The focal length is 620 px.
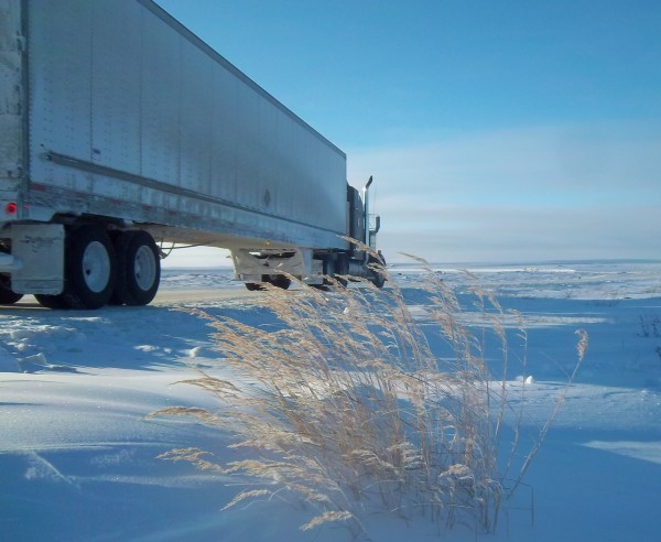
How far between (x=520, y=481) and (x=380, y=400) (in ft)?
2.00

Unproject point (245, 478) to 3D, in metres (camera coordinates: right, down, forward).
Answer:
(-0.30, 0.74, 2.19)

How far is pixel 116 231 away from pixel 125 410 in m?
7.17

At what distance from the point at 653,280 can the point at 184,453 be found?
32226 mm

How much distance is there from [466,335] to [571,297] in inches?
621

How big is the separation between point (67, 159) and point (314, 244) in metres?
9.93

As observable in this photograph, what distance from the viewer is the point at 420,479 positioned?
2127mm

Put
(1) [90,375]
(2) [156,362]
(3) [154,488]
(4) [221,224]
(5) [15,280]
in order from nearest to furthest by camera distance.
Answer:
(3) [154,488] < (1) [90,375] < (2) [156,362] < (5) [15,280] < (4) [221,224]

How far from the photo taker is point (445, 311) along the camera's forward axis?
2.32 meters

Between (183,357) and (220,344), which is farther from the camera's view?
(183,357)

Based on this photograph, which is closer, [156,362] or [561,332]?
[156,362]

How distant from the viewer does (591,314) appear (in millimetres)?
10695

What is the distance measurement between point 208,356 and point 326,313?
9.64 ft

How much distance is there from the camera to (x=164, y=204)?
375 inches

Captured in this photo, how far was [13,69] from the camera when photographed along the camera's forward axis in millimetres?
6719

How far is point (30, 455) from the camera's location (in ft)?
6.57

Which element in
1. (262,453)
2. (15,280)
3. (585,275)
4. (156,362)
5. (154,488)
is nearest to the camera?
(154,488)

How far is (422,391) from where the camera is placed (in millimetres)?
2199

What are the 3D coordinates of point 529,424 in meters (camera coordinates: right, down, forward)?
(1.01, 0.78, 3.12)

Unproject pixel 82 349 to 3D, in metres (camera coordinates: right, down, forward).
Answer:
(-2.24, 0.71, 5.55)

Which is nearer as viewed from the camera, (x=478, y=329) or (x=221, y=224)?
(x=478, y=329)

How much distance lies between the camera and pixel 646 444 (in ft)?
9.37

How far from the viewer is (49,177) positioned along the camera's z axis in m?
7.13
